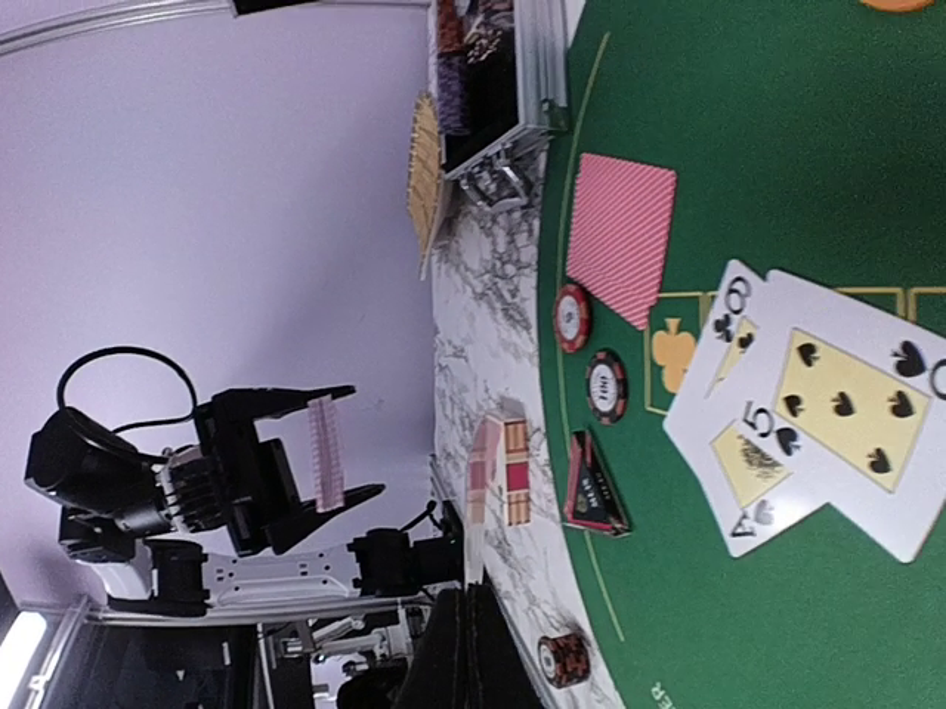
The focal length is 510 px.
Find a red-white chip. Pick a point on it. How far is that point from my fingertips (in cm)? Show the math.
Where the fingertips would meet: pixel (466, 607), depth ≈ 9.4 cm
Red-white chip: pixel (572, 306), depth ≈ 29.4 cm
Forward = object depth - fingertip depth = 29.4 - 9.4 = 20.0 cm
Right of the fingertips ≈ 6.5 cm
Down from the fingertips ≈ -7.8 cm
Distance = sqrt(forward^2 + right^2 + down^2) = sqrt(20.0^2 + 6.5^2 + (-7.8)^2) = 22.4 cm
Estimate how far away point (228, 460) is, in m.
0.286
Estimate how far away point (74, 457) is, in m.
0.239
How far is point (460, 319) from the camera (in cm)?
58.6
